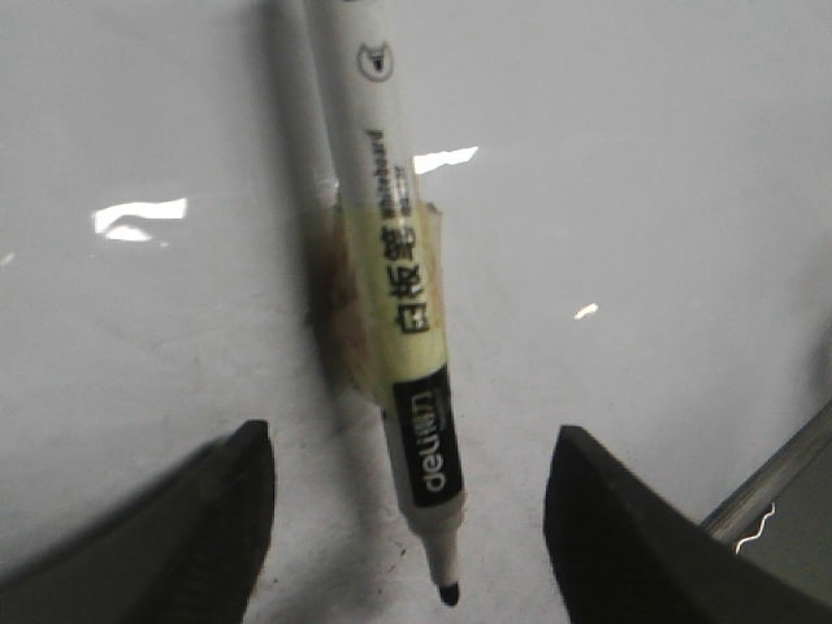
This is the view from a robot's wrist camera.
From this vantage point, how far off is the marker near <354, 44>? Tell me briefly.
Looks like 4.3 inches.
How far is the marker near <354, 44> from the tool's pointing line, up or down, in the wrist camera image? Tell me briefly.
Approximately 2.8 inches up.
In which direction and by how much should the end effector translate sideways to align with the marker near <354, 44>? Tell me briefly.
From here, 0.4 inches to the left.
